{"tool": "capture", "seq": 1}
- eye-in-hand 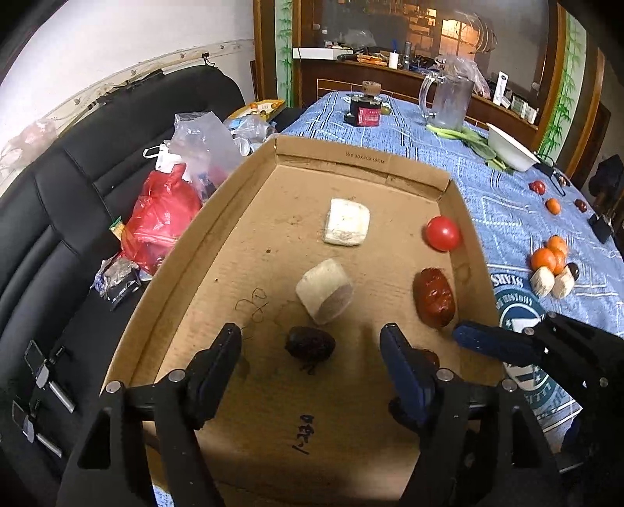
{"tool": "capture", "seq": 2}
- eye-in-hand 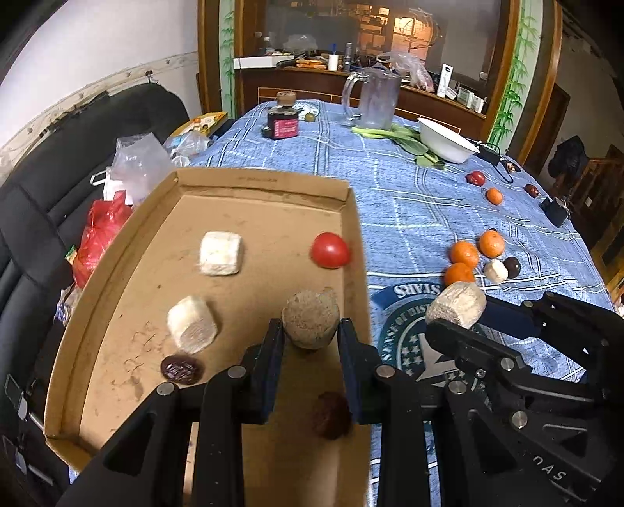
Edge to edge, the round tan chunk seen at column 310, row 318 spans 2.8cm.
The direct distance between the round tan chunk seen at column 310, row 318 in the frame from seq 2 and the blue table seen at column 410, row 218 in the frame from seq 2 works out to 20.0cm.
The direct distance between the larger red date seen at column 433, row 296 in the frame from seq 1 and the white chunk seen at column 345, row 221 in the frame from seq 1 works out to 7.9cm.
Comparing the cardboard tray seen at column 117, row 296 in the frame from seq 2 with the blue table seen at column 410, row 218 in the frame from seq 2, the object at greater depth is the blue table.
